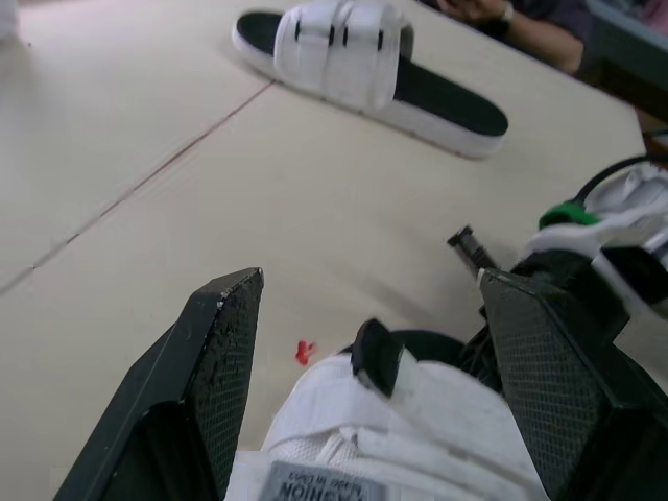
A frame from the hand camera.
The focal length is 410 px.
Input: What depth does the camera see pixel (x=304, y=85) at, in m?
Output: Roughly 0.307 m from the viewpoint.
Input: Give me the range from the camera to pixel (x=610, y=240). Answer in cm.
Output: Maybe 20.0 cm.
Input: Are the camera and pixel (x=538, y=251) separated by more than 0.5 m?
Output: Nope
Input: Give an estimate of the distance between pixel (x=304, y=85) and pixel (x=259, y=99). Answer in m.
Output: Straight line: 0.036 m.
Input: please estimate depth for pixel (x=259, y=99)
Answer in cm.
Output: 30.9 cm, roughly.
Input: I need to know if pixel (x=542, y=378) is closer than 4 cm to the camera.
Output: Nope
